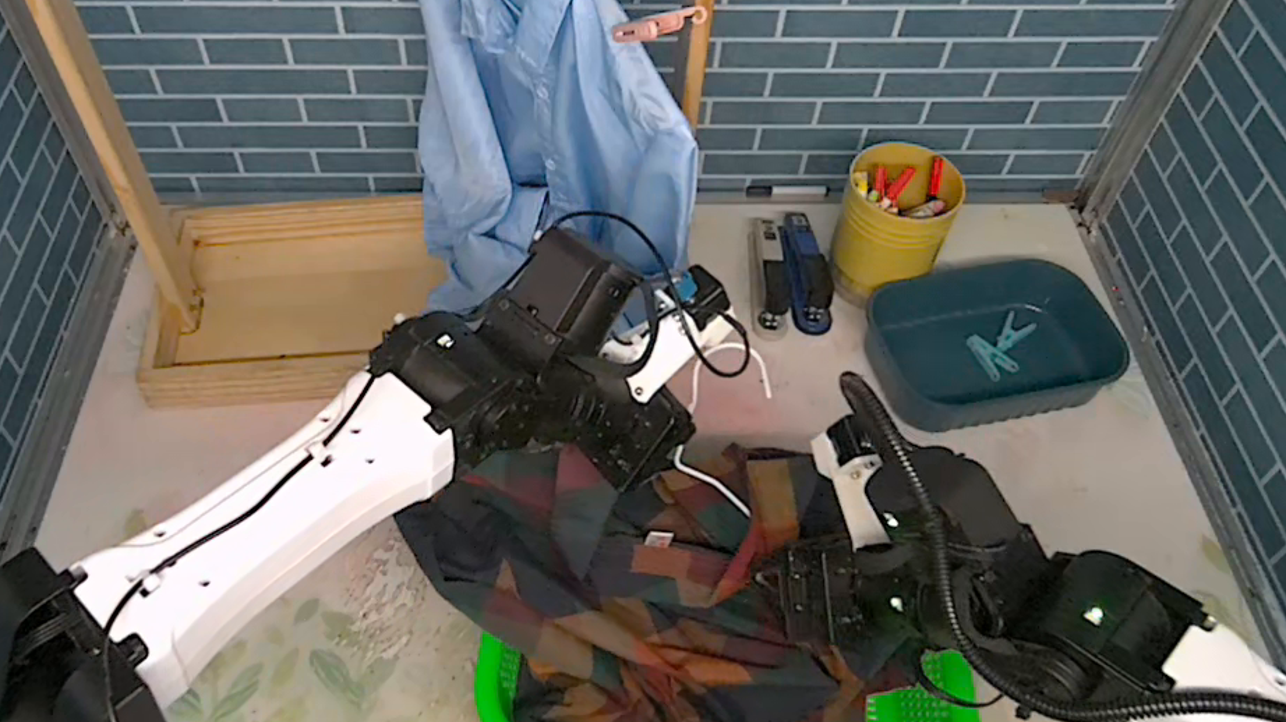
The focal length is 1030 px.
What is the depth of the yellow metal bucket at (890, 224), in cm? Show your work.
Endpoints: (856, 304), (923, 143)
Physical size: about 18.1 cm
Size in the image = sqrt((923 - 856)^2 + (304 - 143)^2) = 174 px
Depth = focal length * physical size / size in the image = 1030 * 18.1 / 174 = 107.1 cm
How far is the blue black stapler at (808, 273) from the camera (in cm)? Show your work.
Endpoints: (797, 212), (819, 334)
Physical size: about 14.3 cm
Size in the image = sqrt((819 - 797)^2 + (334 - 212)^2) = 124 px
Depth = focal length * physical size / size in the image = 1030 * 14.3 / 124 = 118.8 cm
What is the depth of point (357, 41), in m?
1.101
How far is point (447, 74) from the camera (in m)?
1.003
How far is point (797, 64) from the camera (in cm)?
111.6
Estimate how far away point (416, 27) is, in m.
0.994
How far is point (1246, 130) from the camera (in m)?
1.009
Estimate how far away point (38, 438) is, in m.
1.078
